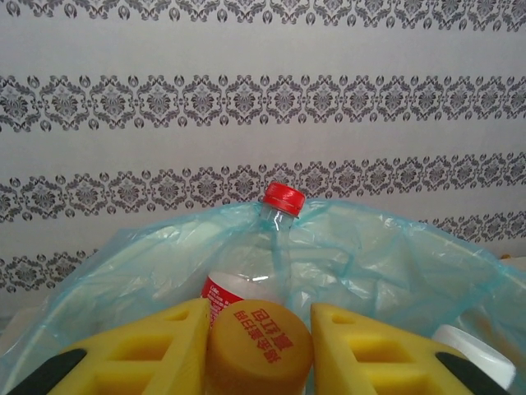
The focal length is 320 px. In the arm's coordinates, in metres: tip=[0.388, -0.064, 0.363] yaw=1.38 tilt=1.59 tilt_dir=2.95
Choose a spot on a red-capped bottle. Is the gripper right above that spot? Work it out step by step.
Red-capped bottle: pixel (261, 263)
Where the gripper would land: (260, 318)
Offset right in the picture: about 0.005 m
Offset up in the picture: about 0.135 m
Picture right, in the arm's axes = (cos(yaw), sin(yaw)) = (cos(1.38), sin(1.38)) = (0.190, 0.982)
Picture up, in the arm's axes = (-sin(yaw), cos(yaw)) = (-0.982, 0.190)
Move = offset right * picture right + offset up * picture up = 0.005 * (0.190, 0.982) + 0.135 * (-0.982, 0.190) = (-0.132, 0.031) m
Goal = tip + move = (0.388, -0.064) + (-0.132, 0.031) = (0.256, -0.033) m
Distance to move = sqrt((-0.132)^2 + 0.031^2) = 0.136 m
Lined up (within 0.02 m)? 0.136 >= 0.02, so no
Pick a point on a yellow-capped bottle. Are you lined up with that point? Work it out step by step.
Yellow-capped bottle: pixel (259, 346)
Where the gripper would land: (260, 318)
Offset right in the picture: about -0.001 m
Offset up in the picture: about -0.012 m
Picture right, in the arm's axes = (cos(yaw), sin(yaw)) = (cos(1.38), sin(1.38)) = (0.190, 0.982)
Picture up, in the arm's axes = (-sin(yaw), cos(yaw)) = (-0.982, 0.190)
Move = offset right * picture right + offset up * picture up = -0.001 * (0.190, 0.982) + (-0.012) * (-0.982, 0.190) = (0.012, -0.003) m
Goal = tip + move = (0.388, -0.064) + (0.012, -0.003) = (0.400, -0.067) m
Distance to move = sqrt(0.012^2 + (-0.003)^2) = 0.012 m
Lined up (within 0.02 m)? 0.012 < 0.02, so yes
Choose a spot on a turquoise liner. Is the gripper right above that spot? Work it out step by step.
Turquoise liner: pixel (394, 263)
Where the gripper would land: (260, 318)
Offset right in the picture: about 0.103 m
Offset up in the picture: about 0.127 m
Picture right, in the arm's axes = (cos(yaw), sin(yaw)) = (cos(1.38), sin(1.38)) = (0.190, 0.982)
Picture up, in the arm's axes = (-sin(yaw), cos(yaw)) = (-0.982, 0.190)
Move = offset right * picture right + offset up * picture up = 0.103 * (0.190, 0.982) + 0.127 * (-0.982, 0.190) = (-0.105, 0.125) m
Goal = tip + move = (0.388, -0.064) + (-0.105, 0.125) = (0.283, 0.061) m
Distance to move = sqrt((-0.105)^2 + 0.125^2) = 0.163 m
Lined up (within 0.02 m)? 0.163 >= 0.02, so no
